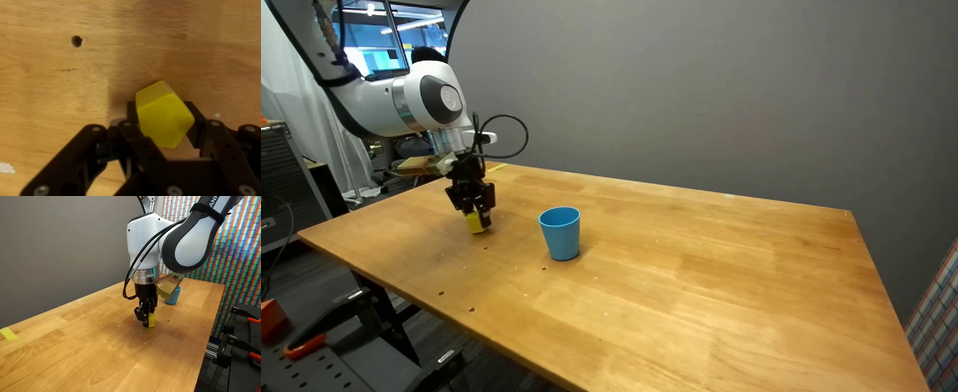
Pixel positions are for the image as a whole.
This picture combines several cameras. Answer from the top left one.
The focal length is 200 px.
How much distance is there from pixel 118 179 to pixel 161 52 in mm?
133

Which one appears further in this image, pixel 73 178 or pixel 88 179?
pixel 88 179

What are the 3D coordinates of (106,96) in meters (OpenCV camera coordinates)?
(-0.022, -0.001, 0.181)

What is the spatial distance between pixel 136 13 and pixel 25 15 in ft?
0.31

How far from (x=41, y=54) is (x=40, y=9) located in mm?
37

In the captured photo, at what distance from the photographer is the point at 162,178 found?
0.07m

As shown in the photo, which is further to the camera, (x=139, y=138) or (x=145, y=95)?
(x=145, y=95)

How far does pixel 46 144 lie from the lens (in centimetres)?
20.3

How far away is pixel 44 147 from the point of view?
0.20 meters

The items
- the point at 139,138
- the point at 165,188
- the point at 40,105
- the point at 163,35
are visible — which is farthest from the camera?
the point at 40,105

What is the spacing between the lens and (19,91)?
7.44 inches

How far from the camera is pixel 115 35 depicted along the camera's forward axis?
0.17 m

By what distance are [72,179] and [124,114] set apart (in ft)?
0.34

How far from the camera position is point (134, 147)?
9.4cm

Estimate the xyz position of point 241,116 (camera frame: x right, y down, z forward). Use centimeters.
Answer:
(9.5, 1.6, 17.2)

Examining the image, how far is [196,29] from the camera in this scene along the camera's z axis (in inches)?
6.17

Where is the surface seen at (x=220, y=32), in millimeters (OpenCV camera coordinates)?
(69, -50, 155)

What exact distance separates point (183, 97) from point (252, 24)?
74 mm

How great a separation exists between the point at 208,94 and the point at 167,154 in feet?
0.22

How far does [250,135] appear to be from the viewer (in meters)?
0.12

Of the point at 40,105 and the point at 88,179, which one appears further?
the point at 40,105

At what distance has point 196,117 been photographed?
5.53 inches

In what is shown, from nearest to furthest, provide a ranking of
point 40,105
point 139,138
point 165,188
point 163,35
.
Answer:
1. point 165,188
2. point 139,138
3. point 163,35
4. point 40,105
